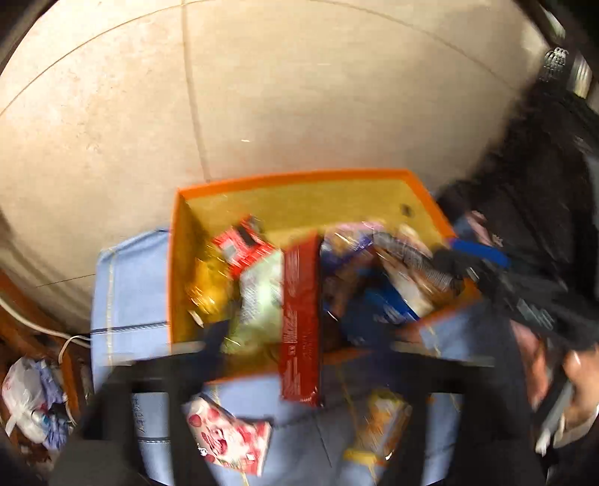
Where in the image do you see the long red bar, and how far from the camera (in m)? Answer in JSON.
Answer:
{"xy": [300, 318], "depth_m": 0.118}

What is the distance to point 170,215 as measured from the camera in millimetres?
313

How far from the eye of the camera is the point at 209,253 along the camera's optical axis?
266 millimetres

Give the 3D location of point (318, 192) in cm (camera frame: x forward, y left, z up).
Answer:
(32.3, -3.0, 7.8)

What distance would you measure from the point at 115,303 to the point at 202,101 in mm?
311

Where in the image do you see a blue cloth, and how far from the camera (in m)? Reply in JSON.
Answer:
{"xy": [127, 284], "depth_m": 0.287}

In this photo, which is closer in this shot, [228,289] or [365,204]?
[228,289]

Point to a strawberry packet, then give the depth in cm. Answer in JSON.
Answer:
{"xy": [228, 437], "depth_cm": 18.9}

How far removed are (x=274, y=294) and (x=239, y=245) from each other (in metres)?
0.080

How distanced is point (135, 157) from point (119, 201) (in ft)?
0.268

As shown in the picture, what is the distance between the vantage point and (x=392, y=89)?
232mm

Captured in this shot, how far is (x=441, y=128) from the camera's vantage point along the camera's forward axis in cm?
30.6

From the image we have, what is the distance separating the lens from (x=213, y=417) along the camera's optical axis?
199 mm

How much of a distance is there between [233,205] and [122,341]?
26.0 centimetres

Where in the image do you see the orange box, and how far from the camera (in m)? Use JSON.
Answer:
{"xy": [176, 262], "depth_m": 0.207}

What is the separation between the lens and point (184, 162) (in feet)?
0.818

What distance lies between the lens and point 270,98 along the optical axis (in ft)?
0.707

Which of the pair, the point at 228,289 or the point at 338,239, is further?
the point at 338,239

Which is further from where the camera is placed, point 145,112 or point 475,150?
point 475,150

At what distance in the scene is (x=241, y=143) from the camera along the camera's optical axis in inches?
10.06

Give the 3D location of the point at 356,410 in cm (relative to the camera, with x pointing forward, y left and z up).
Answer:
(23.6, -7.6, -21.1)
